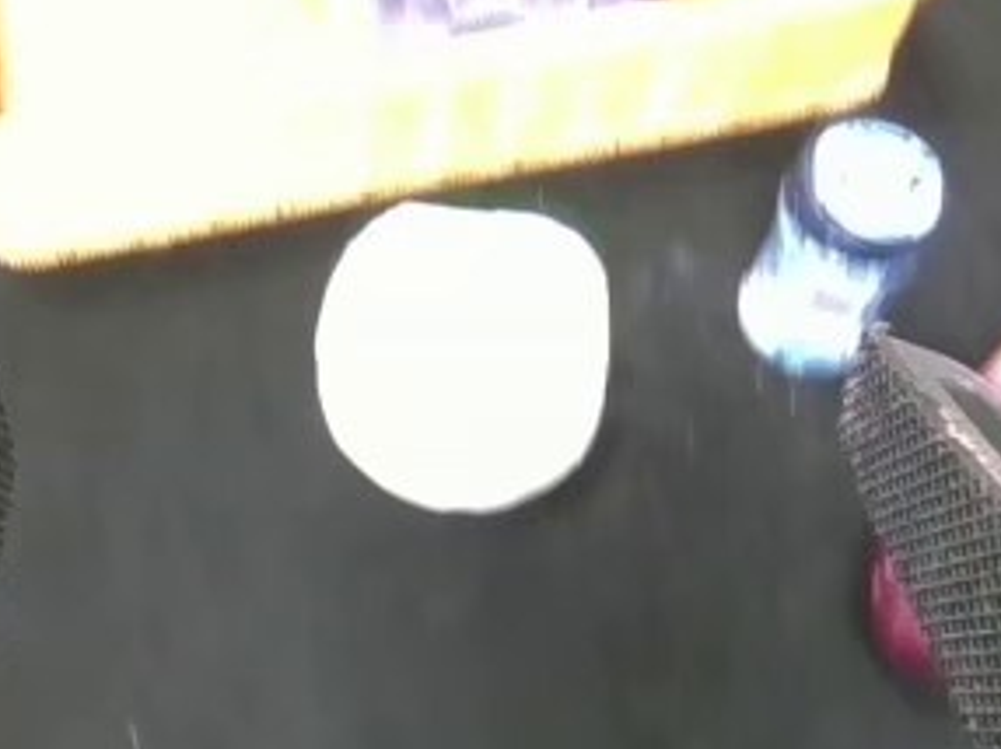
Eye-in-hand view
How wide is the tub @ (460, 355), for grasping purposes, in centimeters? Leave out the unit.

10.4

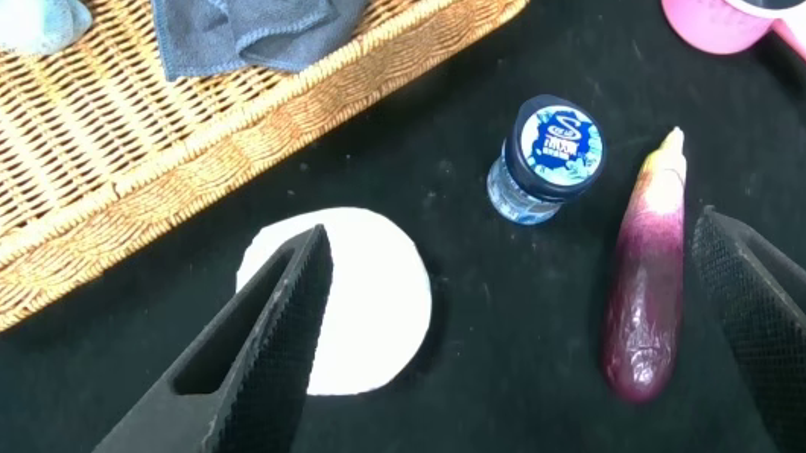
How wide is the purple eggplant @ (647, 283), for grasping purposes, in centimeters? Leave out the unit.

3.6

